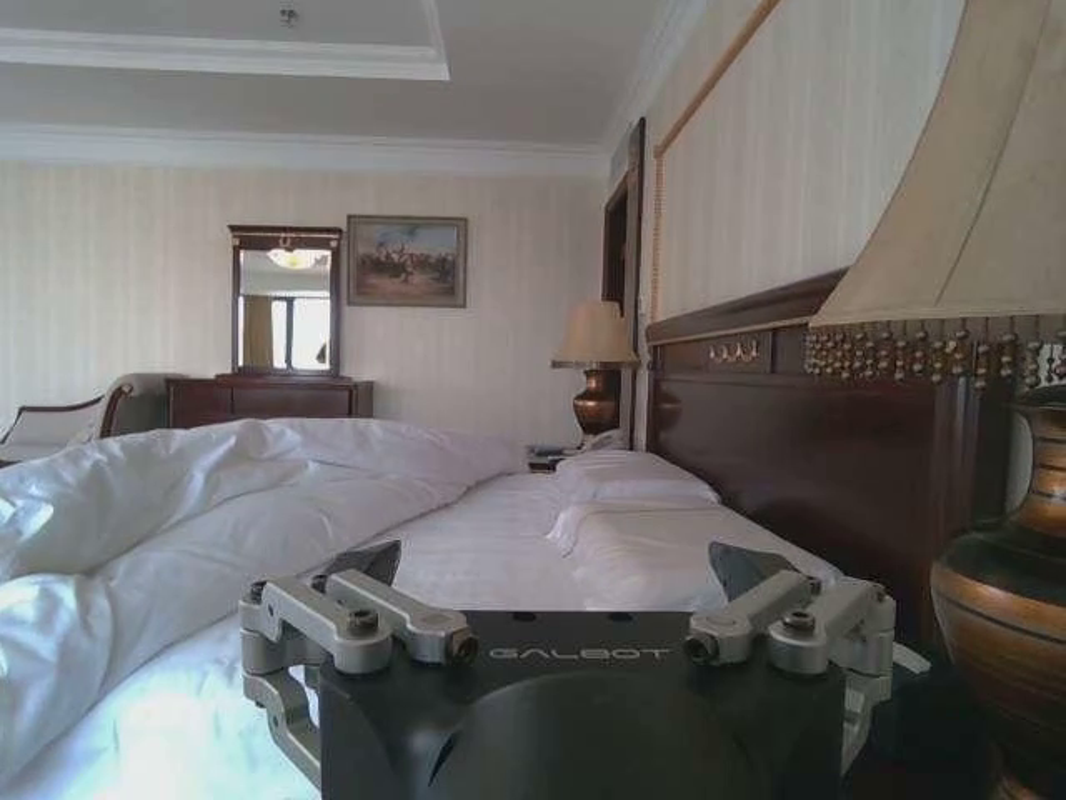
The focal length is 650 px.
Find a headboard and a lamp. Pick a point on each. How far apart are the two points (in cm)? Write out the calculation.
Headboard: pixel (863, 470), depth ~ 111.5 cm
Lamp: pixel (597, 349), depth ~ 299.0 cm
Gap in the image plane ~ 44.7 cm
Depth gap = 299.0 - 111.5 = 187.5 cm
Straight-line distance = sqrt(gap in the image plane**2 + depth gap**2) = sqrt(44.7**2 + 187.5**2) = 192.8 cm
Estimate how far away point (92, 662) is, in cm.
82.0
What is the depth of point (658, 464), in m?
2.15
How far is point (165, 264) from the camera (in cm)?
425.0
